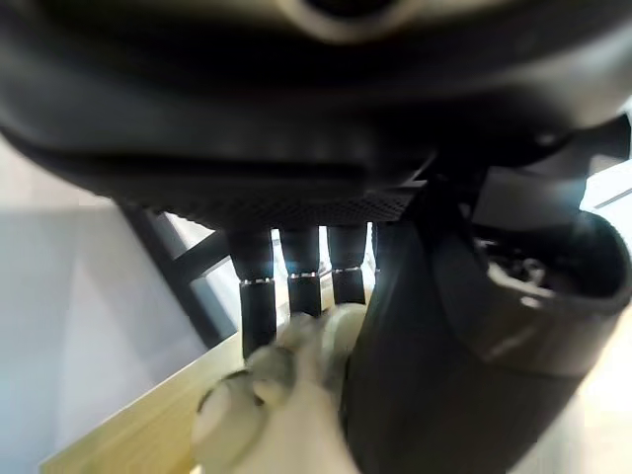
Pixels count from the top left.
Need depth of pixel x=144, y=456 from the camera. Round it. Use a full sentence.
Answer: From the viewpoint of this photo, pixel x=144, y=456 is 17 cm away.
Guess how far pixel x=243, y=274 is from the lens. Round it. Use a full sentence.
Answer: Measured from the camera, pixel x=243, y=274 is 14 cm away.
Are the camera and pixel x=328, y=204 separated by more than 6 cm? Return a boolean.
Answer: true
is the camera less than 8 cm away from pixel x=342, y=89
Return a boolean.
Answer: true
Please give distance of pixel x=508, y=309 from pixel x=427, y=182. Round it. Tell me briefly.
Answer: Straight-line distance, pixel x=508, y=309 to pixel x=427, y=182: 3 cm.
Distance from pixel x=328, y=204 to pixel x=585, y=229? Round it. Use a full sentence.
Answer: The distance separating pixel x=585, y=229 and pixel x=328, y=204 is roughly 5 cm.
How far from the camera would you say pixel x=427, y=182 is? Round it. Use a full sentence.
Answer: Measured from the camera, pixel x=427, y=182 is 6 cm away.
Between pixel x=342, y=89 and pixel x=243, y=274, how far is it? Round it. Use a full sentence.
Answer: The segment joining pixel x=243, y=274 and pixel x=342, y=89 has a length of 11 cm.
